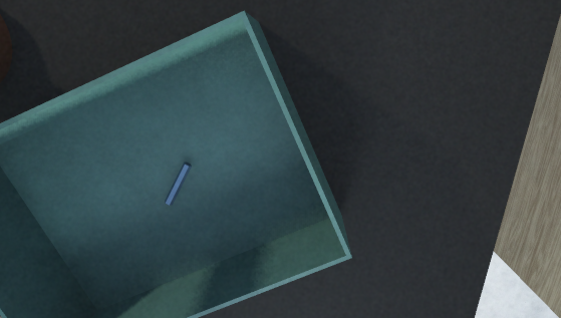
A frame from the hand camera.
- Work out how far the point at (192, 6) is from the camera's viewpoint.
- I'd say 35.9 cm.
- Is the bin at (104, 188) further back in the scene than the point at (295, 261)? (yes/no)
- Yes
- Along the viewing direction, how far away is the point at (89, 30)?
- Roughly 36.8 cm from the viewpoint.
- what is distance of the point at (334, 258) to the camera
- The camera is 31.1 cm from the point at (334, 258).
